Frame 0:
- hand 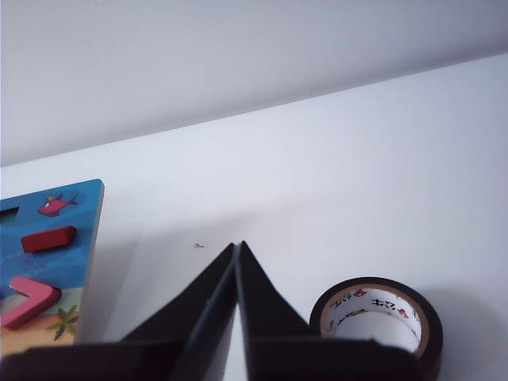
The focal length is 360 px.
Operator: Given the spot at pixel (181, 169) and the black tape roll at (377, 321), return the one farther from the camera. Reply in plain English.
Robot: My answer is the spot at pixel (181, 169).
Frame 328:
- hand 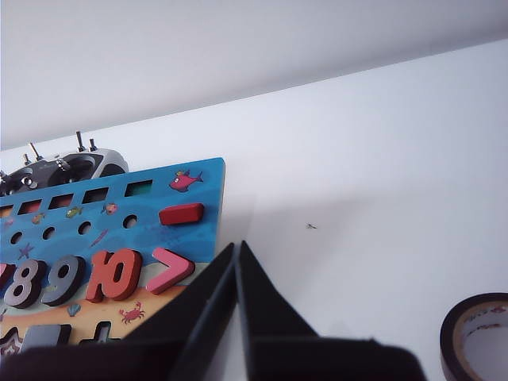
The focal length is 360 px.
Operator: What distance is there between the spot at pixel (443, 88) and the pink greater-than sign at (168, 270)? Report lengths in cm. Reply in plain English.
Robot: Around 37.3 cm.
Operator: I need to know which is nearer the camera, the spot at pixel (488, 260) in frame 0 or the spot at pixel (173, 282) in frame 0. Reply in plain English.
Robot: Going with the spot at pixel (488, 260) in frame 0.
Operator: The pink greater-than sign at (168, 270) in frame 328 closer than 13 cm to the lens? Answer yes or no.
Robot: No
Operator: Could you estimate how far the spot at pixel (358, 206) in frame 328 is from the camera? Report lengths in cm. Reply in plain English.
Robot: That's 31.5 cm.
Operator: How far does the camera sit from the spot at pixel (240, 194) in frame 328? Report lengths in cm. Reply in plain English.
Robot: Roughly 38.1 cm from the viewpoint.
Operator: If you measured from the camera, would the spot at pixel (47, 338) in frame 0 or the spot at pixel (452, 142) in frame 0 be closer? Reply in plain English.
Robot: Pretty sure it's the spot at pixel (47, 338) in frame 0.
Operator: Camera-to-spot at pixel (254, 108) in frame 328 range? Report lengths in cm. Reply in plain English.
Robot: 54.8 cm, roughly.
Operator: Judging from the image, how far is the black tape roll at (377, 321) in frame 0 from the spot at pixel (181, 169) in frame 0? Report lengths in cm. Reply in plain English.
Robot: It's about 30.3 cm.
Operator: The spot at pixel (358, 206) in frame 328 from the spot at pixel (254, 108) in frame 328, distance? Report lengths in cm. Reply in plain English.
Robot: Just about 28.7 cm.
